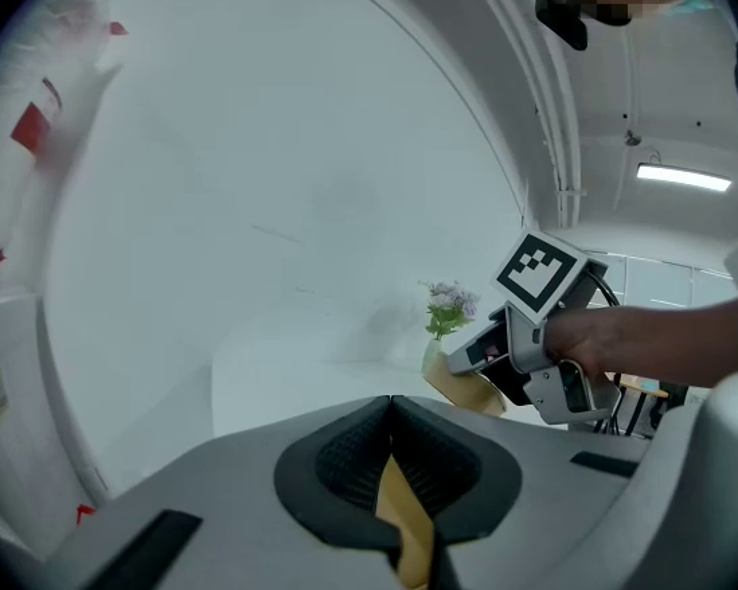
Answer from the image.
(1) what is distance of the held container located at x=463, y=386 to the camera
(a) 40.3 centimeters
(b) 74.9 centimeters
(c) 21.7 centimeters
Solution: c
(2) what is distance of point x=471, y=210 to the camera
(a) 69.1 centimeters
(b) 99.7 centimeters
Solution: b
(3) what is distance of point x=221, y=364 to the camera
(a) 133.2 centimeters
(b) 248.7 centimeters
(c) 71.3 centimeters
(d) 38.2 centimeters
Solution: d
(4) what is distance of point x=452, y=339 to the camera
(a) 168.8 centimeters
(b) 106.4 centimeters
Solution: b
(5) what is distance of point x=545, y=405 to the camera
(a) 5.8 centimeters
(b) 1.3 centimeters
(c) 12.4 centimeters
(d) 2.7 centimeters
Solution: c
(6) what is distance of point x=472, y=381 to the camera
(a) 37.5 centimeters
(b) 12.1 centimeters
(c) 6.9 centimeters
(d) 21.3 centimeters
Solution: d
